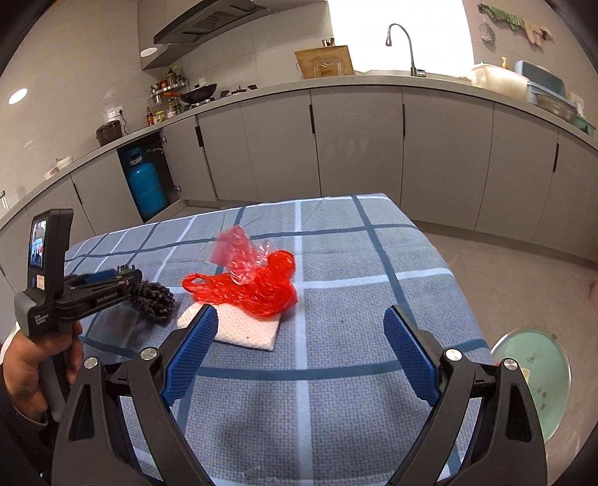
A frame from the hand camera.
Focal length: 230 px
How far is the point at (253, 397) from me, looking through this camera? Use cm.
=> about 16 cm
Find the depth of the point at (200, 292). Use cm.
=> about 23 cm
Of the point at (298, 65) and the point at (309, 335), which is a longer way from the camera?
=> the point at (298, 65)
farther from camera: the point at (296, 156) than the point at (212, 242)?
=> yes
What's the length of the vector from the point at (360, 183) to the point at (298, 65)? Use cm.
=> about 104 cm
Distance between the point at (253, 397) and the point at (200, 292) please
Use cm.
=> about 12 cm
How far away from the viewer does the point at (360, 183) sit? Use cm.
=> about 109 cm
